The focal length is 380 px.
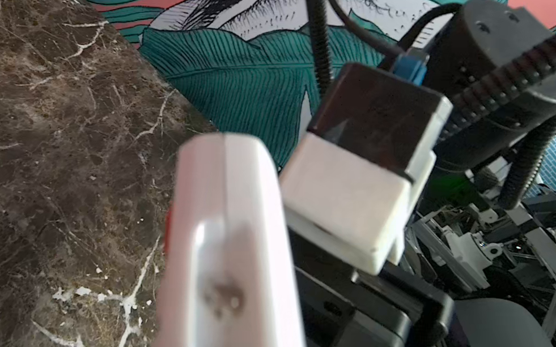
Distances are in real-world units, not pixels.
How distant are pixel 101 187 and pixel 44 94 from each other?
14.3 cm

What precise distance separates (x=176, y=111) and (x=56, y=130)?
25.7cm

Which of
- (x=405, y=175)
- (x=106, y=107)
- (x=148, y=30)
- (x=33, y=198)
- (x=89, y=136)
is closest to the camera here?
(x=405, y=175)

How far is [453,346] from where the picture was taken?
132.9 cm

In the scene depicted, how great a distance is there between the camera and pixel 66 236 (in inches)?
15.09

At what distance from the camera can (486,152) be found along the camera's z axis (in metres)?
0.182

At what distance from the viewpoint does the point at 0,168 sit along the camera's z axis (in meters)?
0.363

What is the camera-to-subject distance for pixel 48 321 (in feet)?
1.077

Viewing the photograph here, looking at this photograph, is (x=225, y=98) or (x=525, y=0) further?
(x=225, y=98)

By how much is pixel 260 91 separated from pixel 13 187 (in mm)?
513

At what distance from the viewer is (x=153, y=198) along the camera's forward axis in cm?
51.3

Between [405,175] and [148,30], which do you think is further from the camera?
[148,30]

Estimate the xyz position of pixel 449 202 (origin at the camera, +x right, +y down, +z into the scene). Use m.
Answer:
(0.106, 0.016, 0.264)

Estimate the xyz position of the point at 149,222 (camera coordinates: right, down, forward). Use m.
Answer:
(-0.172, 0.059, 0.484)

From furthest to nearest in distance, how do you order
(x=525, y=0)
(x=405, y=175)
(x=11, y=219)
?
(x=525, y=0) > (x=11, y=219) > (x=405, y=175)

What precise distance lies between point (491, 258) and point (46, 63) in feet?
4.579

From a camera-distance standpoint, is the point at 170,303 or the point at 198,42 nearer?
the point at 170,303

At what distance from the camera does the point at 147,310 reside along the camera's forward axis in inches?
16.32

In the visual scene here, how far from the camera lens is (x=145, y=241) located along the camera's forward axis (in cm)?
46.4

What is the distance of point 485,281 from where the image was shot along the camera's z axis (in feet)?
4.603

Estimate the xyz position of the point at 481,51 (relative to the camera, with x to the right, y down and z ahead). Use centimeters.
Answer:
(8.0, -4.7, 16.5)

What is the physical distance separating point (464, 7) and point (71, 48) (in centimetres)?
56.3

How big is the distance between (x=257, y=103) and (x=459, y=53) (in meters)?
0.644
